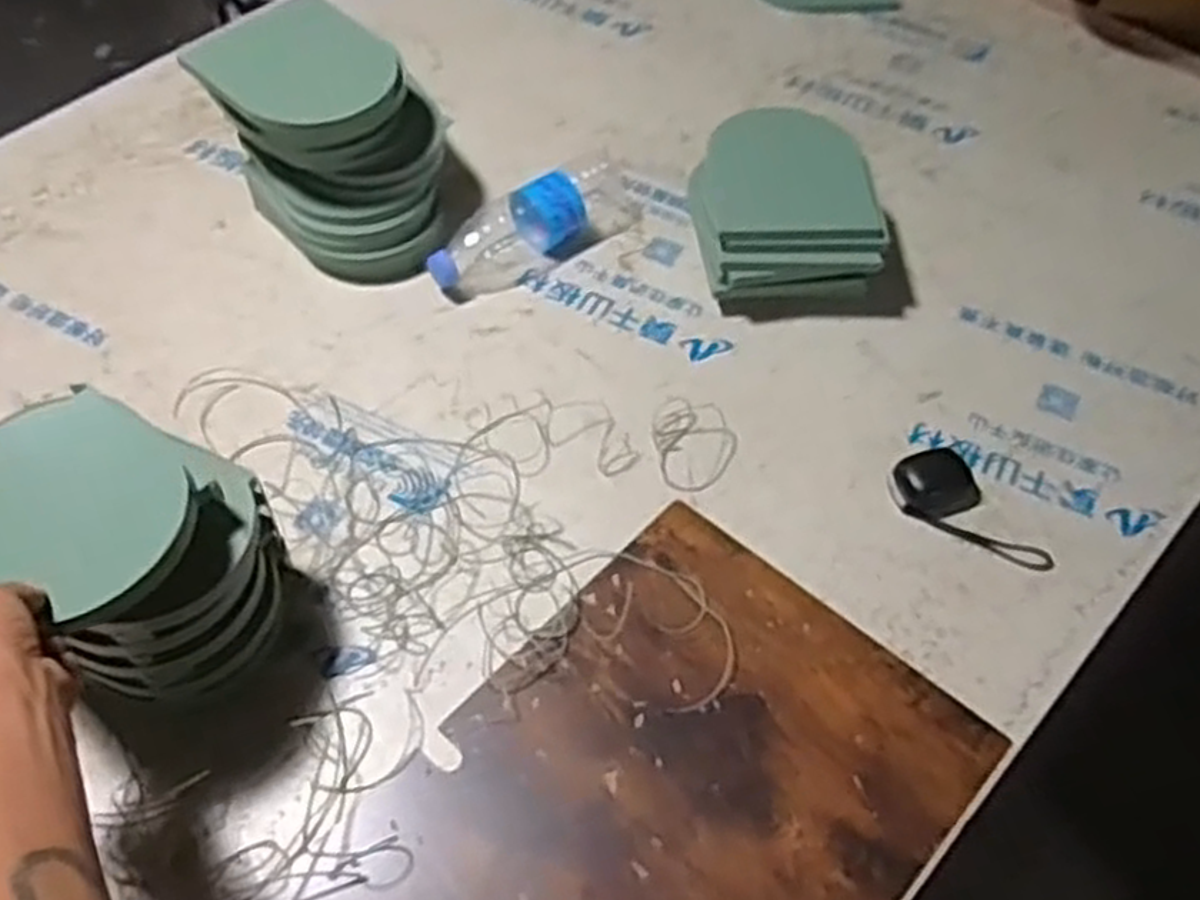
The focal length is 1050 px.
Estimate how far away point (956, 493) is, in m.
0.89
